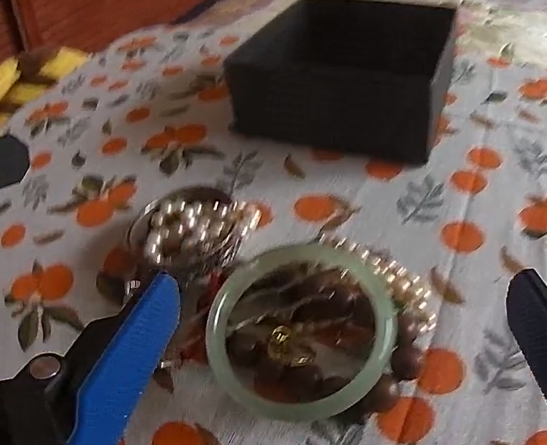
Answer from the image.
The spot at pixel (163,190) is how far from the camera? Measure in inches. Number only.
10
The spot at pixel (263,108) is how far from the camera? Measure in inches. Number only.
10
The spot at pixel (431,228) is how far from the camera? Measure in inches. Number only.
8
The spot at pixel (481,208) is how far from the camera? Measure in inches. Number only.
8
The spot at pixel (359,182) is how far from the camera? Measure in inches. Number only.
10
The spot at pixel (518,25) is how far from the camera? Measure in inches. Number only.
39
